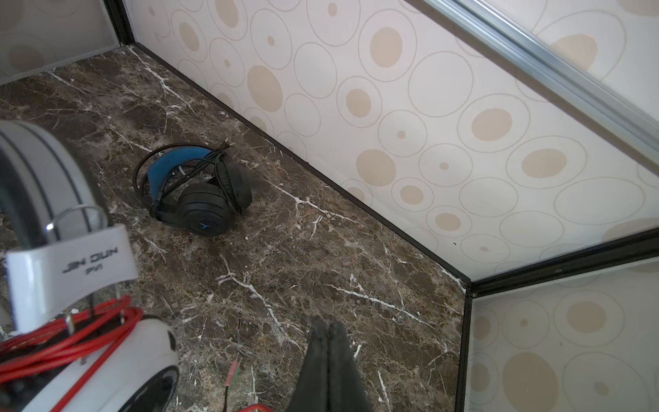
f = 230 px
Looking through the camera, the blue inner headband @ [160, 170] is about 46.2 centimeters away.
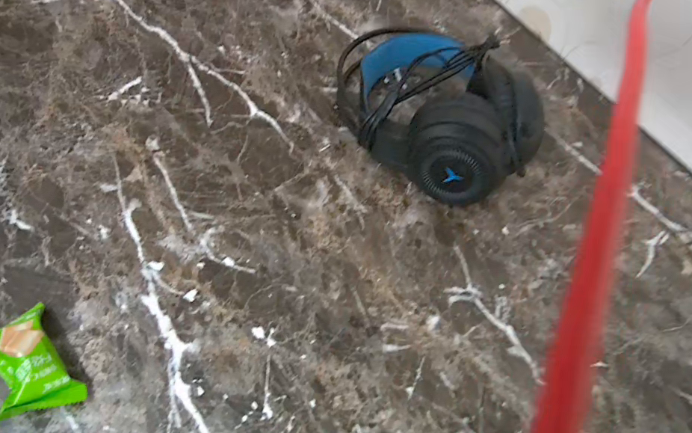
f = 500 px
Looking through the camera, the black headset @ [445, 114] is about 42.8 centimeters away.
